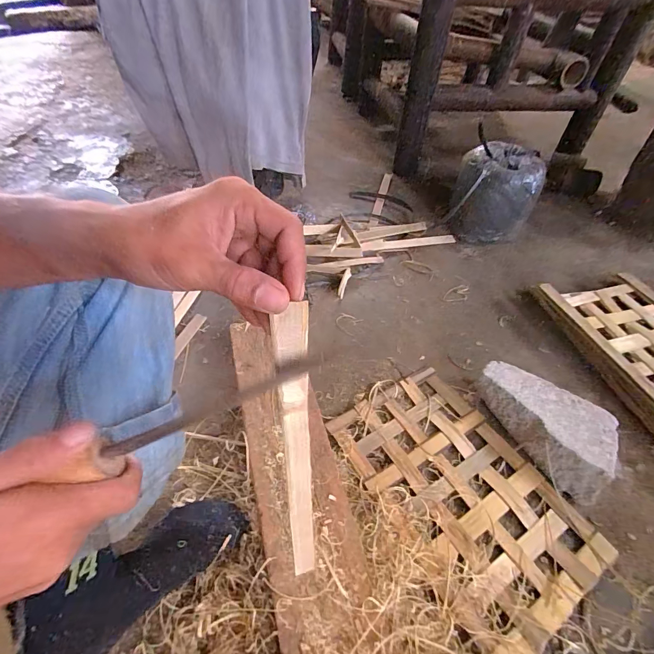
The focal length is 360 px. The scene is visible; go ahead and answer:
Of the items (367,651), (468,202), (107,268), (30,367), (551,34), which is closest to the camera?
(107,268)

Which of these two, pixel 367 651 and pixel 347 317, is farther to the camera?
pixel 347 317

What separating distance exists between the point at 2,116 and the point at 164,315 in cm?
155.3

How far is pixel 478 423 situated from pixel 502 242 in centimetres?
51.6

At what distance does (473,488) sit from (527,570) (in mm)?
105

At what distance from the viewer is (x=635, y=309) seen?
0.704 meters

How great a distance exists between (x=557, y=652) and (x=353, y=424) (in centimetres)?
34.3

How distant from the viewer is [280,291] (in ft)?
0.652

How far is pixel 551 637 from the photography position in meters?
0.402

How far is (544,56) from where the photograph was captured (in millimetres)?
936

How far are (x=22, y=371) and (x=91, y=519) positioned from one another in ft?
0.549

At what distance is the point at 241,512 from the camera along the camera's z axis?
473mm

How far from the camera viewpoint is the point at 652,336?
2.159 ft

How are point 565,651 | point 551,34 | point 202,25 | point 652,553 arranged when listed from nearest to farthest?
point 565,651, point 652,553, point 202,25, point 551,34

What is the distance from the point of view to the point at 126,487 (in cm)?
20.7

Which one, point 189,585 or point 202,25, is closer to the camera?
point 189,585

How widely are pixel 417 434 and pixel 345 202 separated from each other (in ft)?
2.306

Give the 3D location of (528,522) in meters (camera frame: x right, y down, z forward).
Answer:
(0.269, 0.262, 0.486)

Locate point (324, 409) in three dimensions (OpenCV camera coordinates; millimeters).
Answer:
(-5, 138, 602)

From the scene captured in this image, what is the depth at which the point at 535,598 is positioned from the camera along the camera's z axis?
428mm

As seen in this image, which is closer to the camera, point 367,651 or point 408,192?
point 367,651

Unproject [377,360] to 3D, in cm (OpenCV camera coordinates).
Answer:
(9.3, 6.1, 66.7)

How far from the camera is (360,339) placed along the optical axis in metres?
0.699
